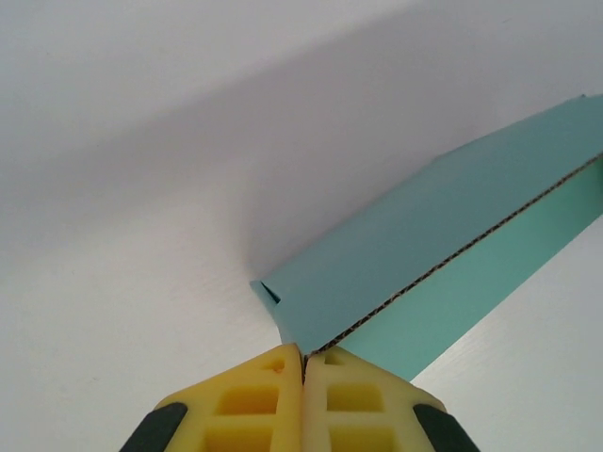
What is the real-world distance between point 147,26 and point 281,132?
0.100 meters

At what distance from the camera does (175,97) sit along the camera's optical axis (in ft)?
0.722

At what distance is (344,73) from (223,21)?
0.081m

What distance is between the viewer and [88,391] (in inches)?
8.34

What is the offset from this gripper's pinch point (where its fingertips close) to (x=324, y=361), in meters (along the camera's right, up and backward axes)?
(0.004, 0.005, 0.011)

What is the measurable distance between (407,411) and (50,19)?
0.868ft

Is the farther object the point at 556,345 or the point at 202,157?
the point at 556,345

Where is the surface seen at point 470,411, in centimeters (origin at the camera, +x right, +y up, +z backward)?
(11.7, -12.6, -24.9)

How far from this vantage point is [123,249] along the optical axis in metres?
0.215

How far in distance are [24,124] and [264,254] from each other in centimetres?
15.5

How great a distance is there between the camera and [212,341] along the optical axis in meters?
0.223

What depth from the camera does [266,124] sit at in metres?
0.229

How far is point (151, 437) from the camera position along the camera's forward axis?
2.16 inches

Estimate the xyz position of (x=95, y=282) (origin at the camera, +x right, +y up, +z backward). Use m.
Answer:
(-0.117, -0.033, -0.213)

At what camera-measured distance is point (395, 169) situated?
0.242m

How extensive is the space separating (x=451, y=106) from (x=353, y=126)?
0.071 metres

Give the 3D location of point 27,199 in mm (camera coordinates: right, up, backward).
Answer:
(-153, 15, -207)

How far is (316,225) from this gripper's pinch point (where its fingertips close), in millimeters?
145

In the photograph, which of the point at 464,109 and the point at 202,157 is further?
the point at 464,109

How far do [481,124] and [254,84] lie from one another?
15.6 centimetres

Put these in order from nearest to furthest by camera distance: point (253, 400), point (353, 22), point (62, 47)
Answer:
point (253, 400) < point (62, 47) < point (353, 22)

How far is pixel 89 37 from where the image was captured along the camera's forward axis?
213mm

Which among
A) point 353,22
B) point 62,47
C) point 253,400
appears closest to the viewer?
point 253,400

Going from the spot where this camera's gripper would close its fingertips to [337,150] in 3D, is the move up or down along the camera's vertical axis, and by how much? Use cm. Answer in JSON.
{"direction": "up", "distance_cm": 8.3}

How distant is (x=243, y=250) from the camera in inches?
8.91

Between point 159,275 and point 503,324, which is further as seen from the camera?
point 503,324

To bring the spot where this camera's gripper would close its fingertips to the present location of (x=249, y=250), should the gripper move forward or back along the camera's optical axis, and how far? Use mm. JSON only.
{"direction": "forward", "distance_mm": 134}
